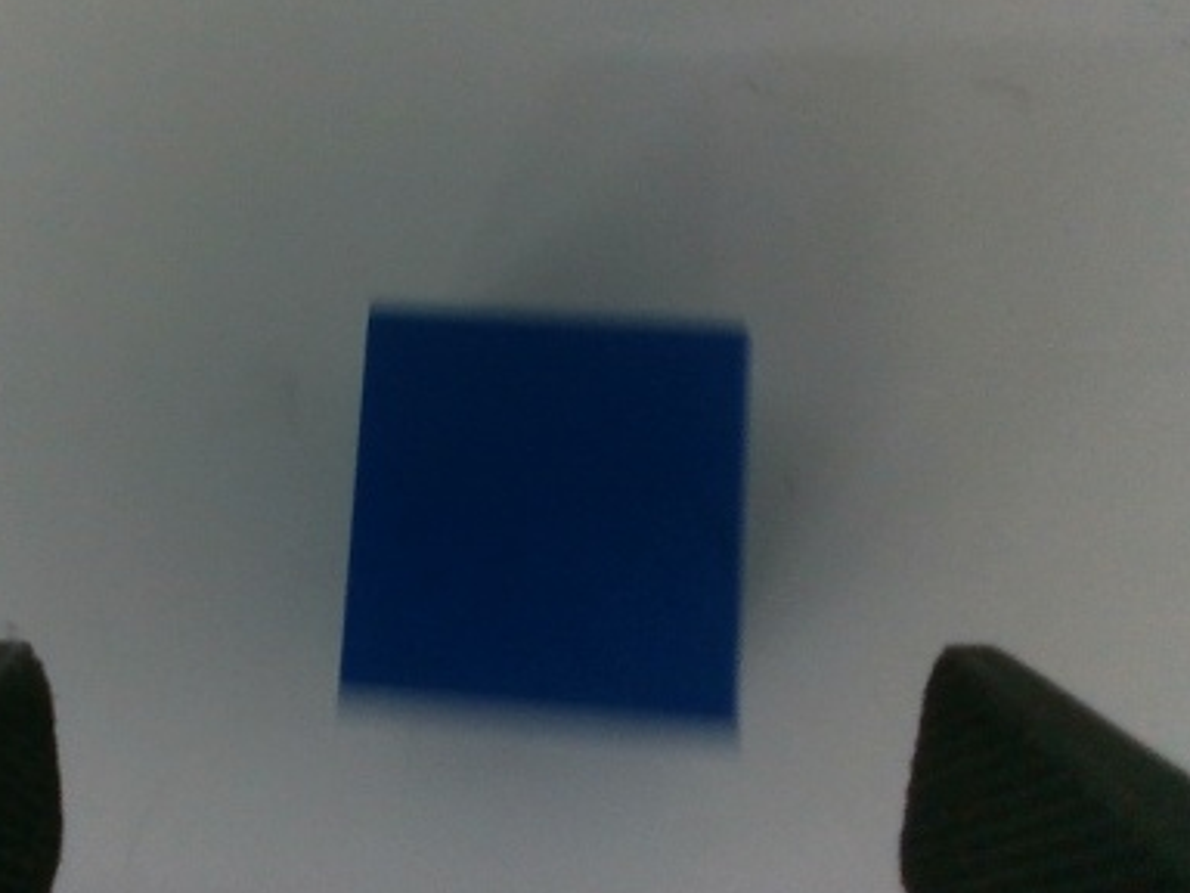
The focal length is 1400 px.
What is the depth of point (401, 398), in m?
0.19
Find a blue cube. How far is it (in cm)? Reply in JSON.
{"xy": [543, 553], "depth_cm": 18.2}
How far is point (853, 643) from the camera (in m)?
0.22
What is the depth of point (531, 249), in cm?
23.6
